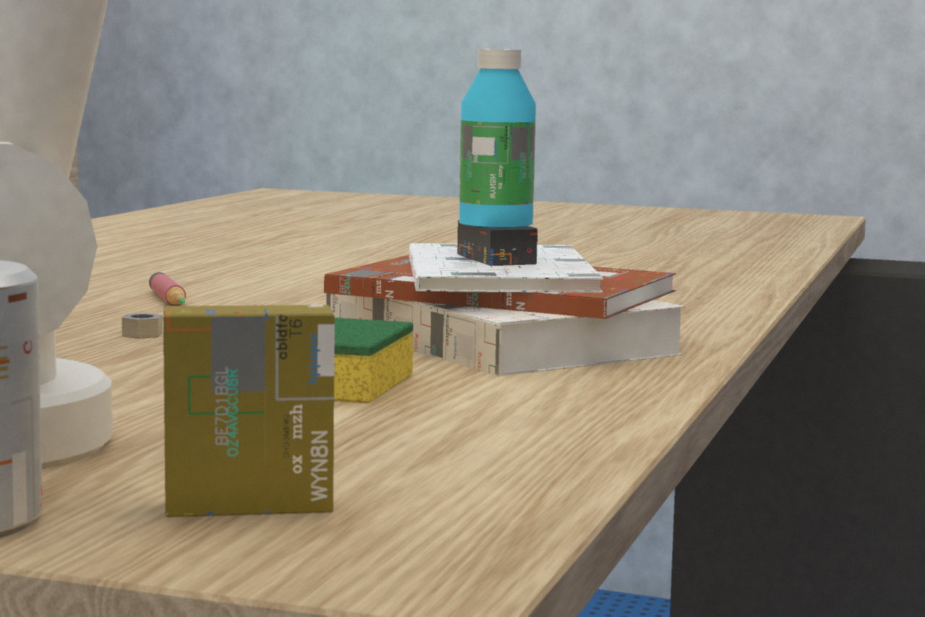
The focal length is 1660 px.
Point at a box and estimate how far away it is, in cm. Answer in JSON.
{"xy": [248, 410], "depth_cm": 72.3}
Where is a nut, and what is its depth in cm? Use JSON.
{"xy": [142, 325], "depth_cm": 115.5}
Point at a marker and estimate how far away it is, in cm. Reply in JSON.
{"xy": [168, 289], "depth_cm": 129.5}
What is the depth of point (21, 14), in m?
0.787
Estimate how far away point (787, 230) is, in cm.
192.3
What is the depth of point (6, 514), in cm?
68.7
